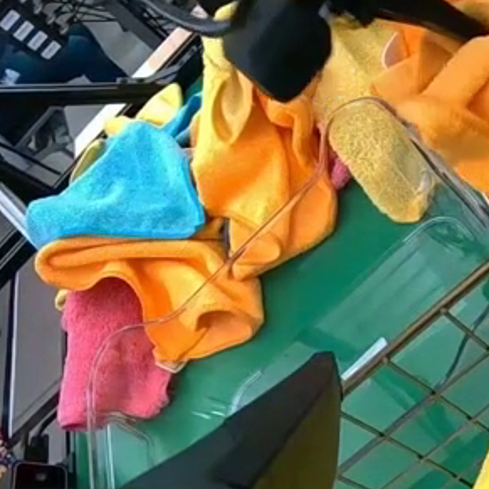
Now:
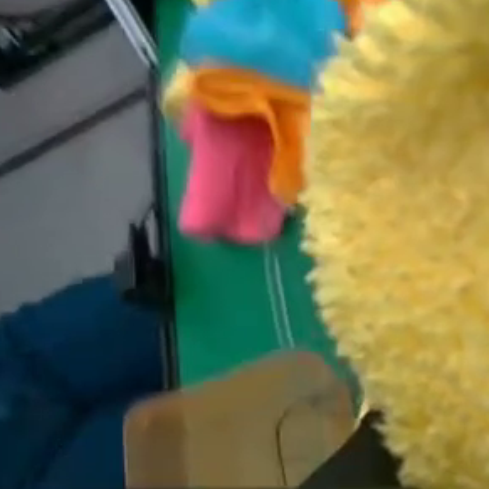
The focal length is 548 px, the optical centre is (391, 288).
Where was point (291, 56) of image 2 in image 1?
[134, 213]
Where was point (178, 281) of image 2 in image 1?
[83, 485]
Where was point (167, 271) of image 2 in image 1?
[69, 476]
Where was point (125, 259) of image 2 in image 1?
[9, 475]
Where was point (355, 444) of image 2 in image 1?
on the gripper
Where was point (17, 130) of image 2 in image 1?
[43, 380]
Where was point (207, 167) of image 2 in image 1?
[82, 348]
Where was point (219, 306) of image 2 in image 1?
out of view
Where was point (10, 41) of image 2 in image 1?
out of view
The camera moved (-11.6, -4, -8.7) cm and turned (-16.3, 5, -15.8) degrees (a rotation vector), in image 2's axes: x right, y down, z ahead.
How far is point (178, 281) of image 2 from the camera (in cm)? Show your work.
Same point in image 1: (83, 485)
Lens distortion: small
With the camera's turn undone = (83, 485) rotated by (16.3, -5, 15.8) degrees = (8, 232)
Disparity in x = 8 - 178 = -170 px
Pixels from centre = 8 - 391 = -383 px
Depth = (focal length × move right - pixels from centre × move ahead) / disparity = (548 × (-11.6) - (-383) × (-8.7)) / (-170) = (-6356.8 - 3332.1) / (-170) = -9688.9 / (-170) = 57.0 cm
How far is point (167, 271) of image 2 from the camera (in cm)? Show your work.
Same point in image 1: (69, 476)
Lens distortion: small
With the camera's turn undone = (69, 476) rotated by (16.3, -5, 15.8) degrees = (-6, 219)
Disparity in x = -6 - 167 = -173 px
Pixels from centre = -6 - 391 = -397 px
Depth = (focal length × move right - pixels from centre × move ahead) / disparity = (548 × (-11.6) - (-397) × (-8.7)) / (-173) = (-6356.8 - 3453.9) / (-173) = -9810.7 / (-173) = 56.7 cm
